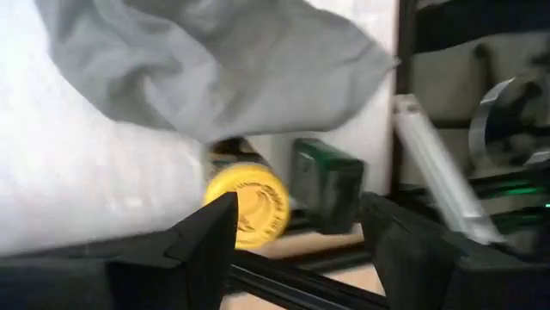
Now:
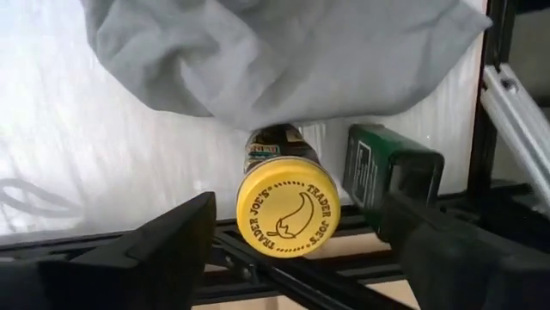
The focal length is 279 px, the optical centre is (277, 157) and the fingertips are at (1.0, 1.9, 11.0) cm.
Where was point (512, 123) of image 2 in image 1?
[416, 139]
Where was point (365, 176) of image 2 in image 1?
[307, 181]
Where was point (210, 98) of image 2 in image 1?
[174, 112]
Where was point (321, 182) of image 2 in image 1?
[275, 183]
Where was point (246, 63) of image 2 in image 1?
[207, 83]
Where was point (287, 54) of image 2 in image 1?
[242, 78]
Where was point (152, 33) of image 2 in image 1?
[119, 50]
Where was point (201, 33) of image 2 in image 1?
[166, 54]
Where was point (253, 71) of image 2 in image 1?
[214, 91]
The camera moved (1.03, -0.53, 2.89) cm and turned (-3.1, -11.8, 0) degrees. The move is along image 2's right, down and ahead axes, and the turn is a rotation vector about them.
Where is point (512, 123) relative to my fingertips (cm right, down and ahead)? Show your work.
Same point in image 1: (416, 139)
Lens distortion: small, but the parallax is too slight for a reliable depth
Depth ~ 20.5 cm
Right of the camera ~ 17.6 cm
Down from the camera ~ -2.5 cm
From the fingertips = (right, down, depth) - fingertips = (17.6, -2.5, 20.5) - (1.0, 1.9, 11.0) = (16.6, -4.4, 9.5) cm
Between the fingers? no
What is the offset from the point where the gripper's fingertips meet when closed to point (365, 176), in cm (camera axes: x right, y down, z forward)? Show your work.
Same point in image 1: (307, 181)
Lens distortion: small
Corrected for the turn = (307, 181) rotated by (3.1, 11.8, 0) degrees = (367, 167)
Shift in y = 167 - 176 = -9 px, too small to triangulate
Depth ~ 18.8 cm
Right of the camera = (x - centre x) * depth / focal length = (365 - 277) * 18.8 / 279 = 5.9 cm
Down from the camera = (y - centre y) * depth / focal length = (176 - 157) * 18.8 / 279 = 1.3 cm
From the fingertips = (right, down, depth) - fingertips = (5.9, 1.3, 18.8) - (1.0, 1.9, 11.0) = (4.9, -0.6, 7.8) cm
Between the fingers? no
